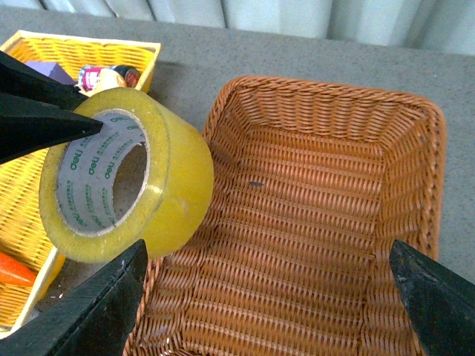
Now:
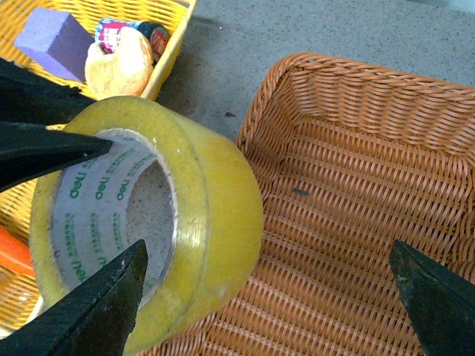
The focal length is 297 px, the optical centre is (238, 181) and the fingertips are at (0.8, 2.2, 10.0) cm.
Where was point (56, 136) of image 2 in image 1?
[66, 113]
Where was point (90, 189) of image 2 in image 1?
[85, 165]
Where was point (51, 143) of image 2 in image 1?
[63, 116]
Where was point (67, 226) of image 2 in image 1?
[68, 190]
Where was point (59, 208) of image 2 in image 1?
[62, 175]
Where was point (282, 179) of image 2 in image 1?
[240, 175]
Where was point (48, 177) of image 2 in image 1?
[54, 154]
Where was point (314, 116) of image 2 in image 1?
[261, 125]
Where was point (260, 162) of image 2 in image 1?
[220, 161]
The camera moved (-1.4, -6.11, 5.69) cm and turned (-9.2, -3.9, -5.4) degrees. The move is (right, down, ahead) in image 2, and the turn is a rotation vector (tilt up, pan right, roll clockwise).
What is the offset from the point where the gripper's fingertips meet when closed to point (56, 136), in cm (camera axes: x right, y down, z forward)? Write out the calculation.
In image 1: (66, 113)
Lens distortion: small
With the camera's turn undone = (66, 113) rotated by (9.2, 3.9, 5.4) degrees = (93, 48)
Parallax in y = 48 − 136 = -88 px
Pixels from centre = 48 − 181 = -133 px
Depth = (focal length × move down − pixels from centre × move ahead) / parallax = (297 × (-6.11) − (-133) × 5.69) / (-88) = (-1814.67 − (-756.77)) / (-88) = -1057.9 / (-88) = 12.0 cm
Right of the camera = (x − centre x) × depth / focal length = (56 − 238) × 12.0 / 297 = -7.4 cm
Down from the camera = (y − centre y) × depth / focal length = (136 − 181) × 12.0 / 297 = -1.8 cm
From the fingertips = (right, down, depth) − fingertips = (-7.4, -1.8, 12.0) − (0.8, 2.2, 10.0) = (-8.2, -4.0, 2.0) cm
If I closed now, would that point be between the fingertips? no
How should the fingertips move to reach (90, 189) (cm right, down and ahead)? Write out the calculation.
In image 1: (85, 165)
Lens distortion: small
With the camera's turn undone = (85, 165) rotated by (9.2, 3.9, 5.4) degrees = (111, 104)
Parallax in y = 104 − 189 = -85 px
Pixels from centre = 104 − 181 = -77 px
Depth = (focal length × move down − pixels from centre × move ahead) / parallax = (297 × (-6.11) − (-77) × 5.69) / (-85) = (-1814.67 − (-438.13)) / (-85) = -1376.54 / (-85) = 16.2 cm
Right of the camera = (x − centre x) × depth / focal length = (90 − 238) × 16.2 / 297 = -8.1 cm
Down from the camera = (y − centre y) × depth / focal length = (189 − 181) × 16.2 / 297 = 0.4 cm
From the fingertips = (right, down, depth) − fingertips = (-8.1, 0.4, 16.2) − (0.8, 2.2, 10.0) = (-8.9, -1.8, 6.2) cm
If I closed now, would that point be between the fingertips? no
